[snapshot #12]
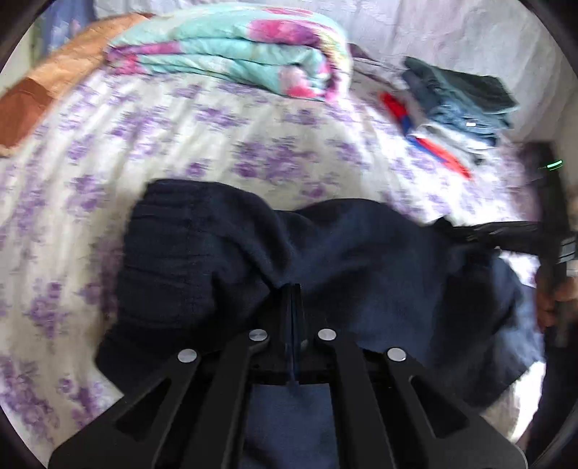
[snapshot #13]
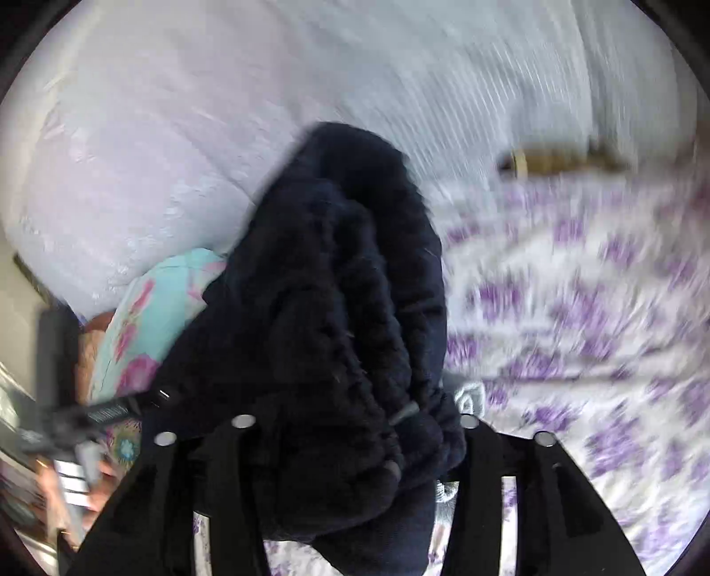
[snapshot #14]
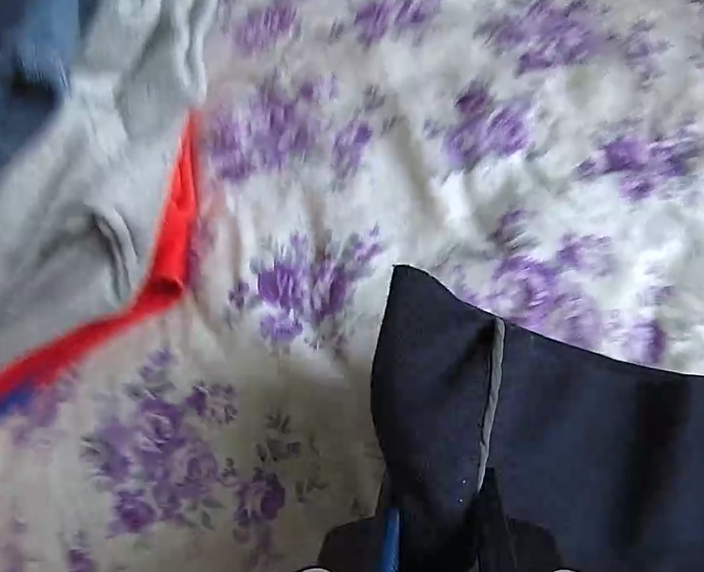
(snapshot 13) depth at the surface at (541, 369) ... 22.5 centimetres
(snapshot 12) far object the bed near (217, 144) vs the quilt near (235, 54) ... the quilt
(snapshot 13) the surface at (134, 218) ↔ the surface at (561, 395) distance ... 69.4 centimetres
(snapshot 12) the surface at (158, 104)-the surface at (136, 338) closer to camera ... the surface at (136, 338)
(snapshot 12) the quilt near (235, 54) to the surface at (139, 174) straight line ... 22.9 centimetres
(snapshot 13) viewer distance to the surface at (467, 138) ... 21.0 centimetres
